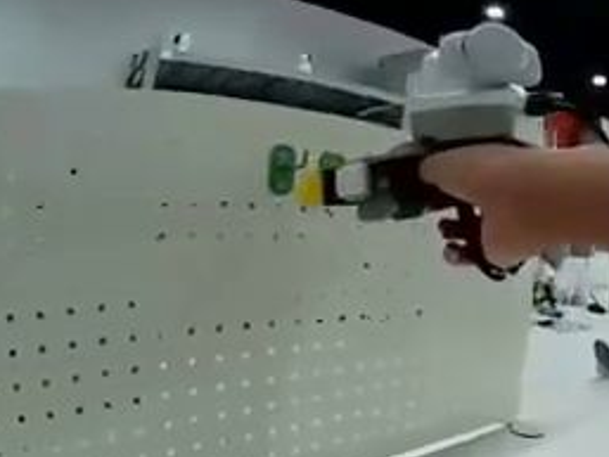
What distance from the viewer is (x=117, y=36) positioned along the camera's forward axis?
2.582 meters

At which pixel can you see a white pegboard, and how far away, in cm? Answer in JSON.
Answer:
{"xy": [159, 332], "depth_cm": 39.9}

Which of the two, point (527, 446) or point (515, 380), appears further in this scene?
point (515, 380)

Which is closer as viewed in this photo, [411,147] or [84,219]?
[411,147]

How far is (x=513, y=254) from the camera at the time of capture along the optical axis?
0.841ft

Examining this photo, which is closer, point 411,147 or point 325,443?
point 411,147

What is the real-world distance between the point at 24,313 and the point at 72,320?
41 millimetres

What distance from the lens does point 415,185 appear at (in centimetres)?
30.6

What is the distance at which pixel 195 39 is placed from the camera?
9.275 ft

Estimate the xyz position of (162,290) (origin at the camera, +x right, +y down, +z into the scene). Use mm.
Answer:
(-117, 43, 400)

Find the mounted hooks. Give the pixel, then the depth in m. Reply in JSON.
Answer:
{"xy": [280, 166], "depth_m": 0.449}

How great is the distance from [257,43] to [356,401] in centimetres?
289.8

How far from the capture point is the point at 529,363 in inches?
38.94

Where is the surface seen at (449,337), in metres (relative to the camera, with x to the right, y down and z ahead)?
(0.170, 0.128, 0.563)

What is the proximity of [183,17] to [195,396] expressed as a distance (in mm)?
2841

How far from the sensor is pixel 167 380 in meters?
0.400

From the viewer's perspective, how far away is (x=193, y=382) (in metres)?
0.412

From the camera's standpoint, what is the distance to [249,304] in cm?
43.9

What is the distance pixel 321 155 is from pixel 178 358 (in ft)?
0.715
